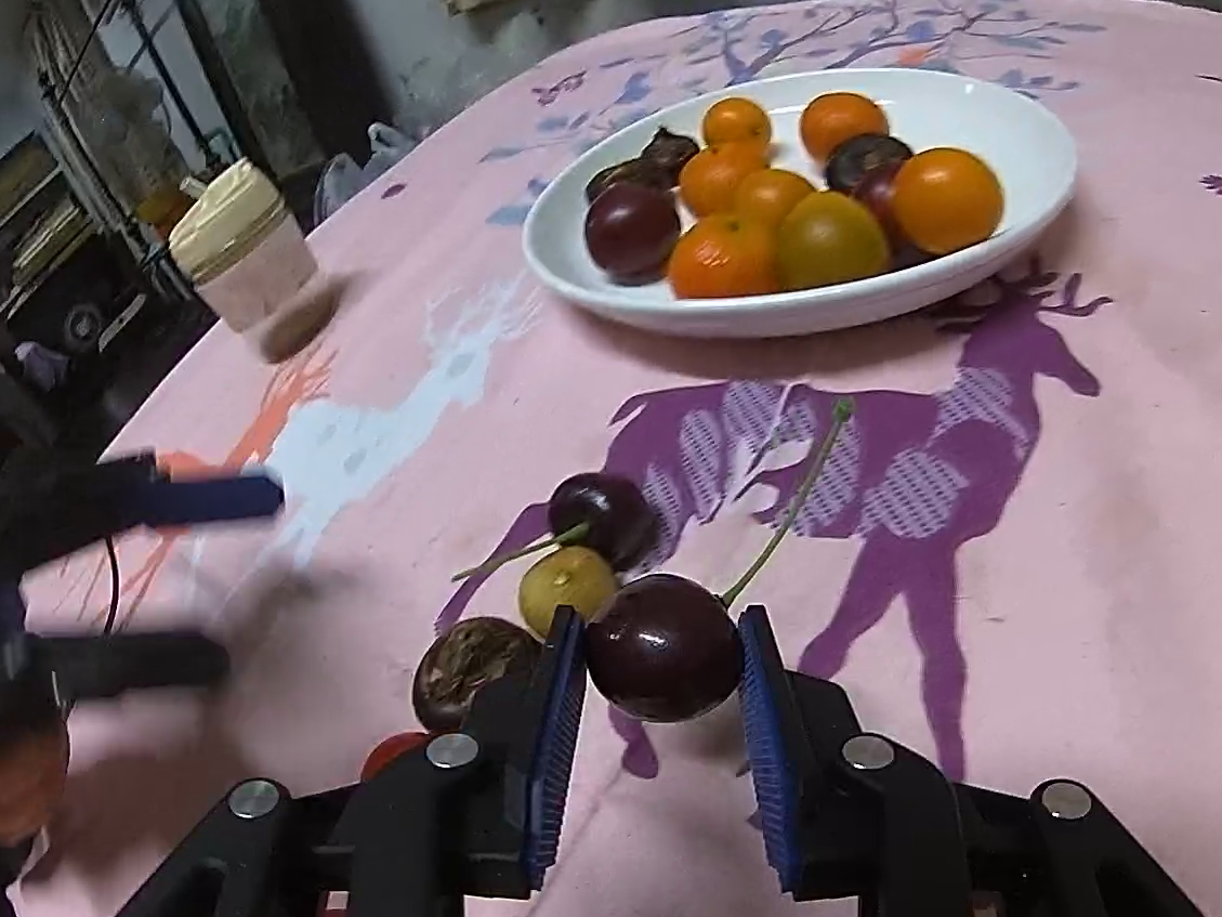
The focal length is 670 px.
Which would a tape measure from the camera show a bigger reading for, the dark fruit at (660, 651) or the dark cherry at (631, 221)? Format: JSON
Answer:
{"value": "the dark cherry"}
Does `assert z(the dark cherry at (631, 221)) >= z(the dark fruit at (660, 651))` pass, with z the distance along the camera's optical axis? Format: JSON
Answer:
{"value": "yes"}
